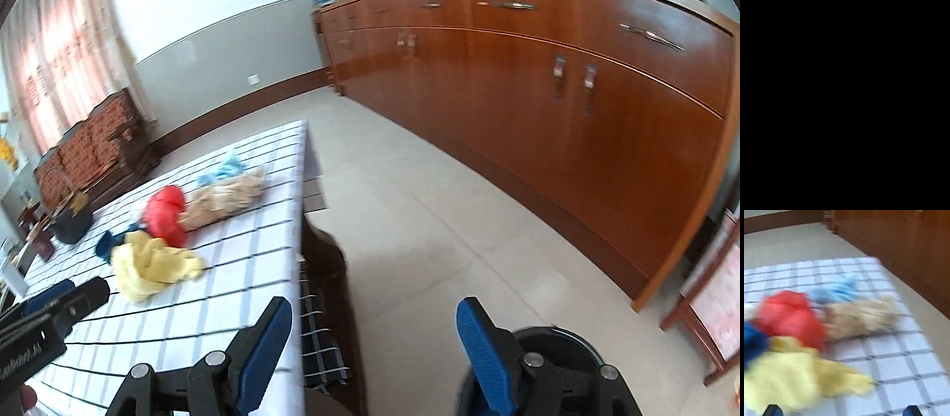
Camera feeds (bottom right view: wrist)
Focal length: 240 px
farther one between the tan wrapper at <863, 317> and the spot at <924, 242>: the spot at <924, 242>
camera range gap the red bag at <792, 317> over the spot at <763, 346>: 7.0 cm
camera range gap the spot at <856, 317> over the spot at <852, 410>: 6.8 cm
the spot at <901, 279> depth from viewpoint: 144.3 cm
